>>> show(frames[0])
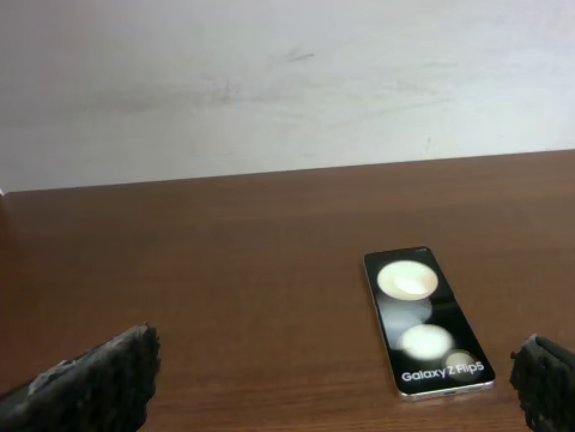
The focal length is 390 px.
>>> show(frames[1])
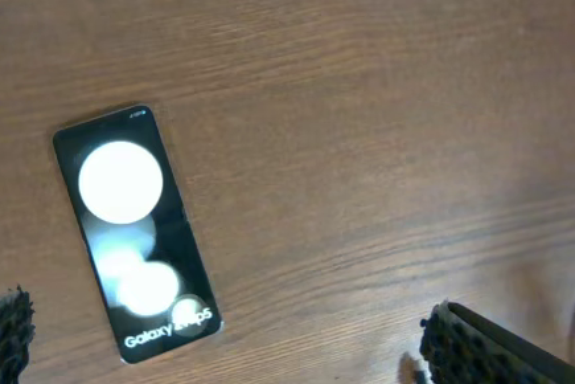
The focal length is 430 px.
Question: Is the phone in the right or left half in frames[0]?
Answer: right

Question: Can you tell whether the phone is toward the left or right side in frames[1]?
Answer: left

